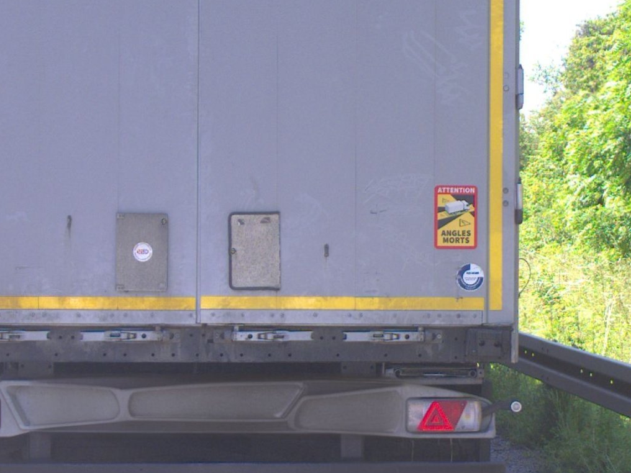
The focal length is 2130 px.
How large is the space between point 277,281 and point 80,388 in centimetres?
176

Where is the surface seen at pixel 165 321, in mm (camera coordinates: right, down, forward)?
(-589, 333, 8359)

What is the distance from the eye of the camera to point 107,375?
423 inches

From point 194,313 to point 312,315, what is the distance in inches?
18.2

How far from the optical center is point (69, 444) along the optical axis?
874 centimetres

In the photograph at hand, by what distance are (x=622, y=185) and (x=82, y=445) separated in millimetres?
25617

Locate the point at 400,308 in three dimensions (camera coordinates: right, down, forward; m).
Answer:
(0.33, 0.28, 8.33)

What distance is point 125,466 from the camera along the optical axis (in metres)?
9.39

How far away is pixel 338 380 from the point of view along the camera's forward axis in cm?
1078

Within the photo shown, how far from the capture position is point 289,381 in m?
11.8

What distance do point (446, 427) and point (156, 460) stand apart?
5.17 feet

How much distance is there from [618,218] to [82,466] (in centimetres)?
2066

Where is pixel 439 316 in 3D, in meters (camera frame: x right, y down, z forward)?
(0.48, 0.31, 8.31)

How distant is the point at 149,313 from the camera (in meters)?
8.33

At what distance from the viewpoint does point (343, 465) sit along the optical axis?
949 cm

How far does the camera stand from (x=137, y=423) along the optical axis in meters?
8.55

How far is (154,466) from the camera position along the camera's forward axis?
9469 mm

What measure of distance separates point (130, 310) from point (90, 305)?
6.6 inches
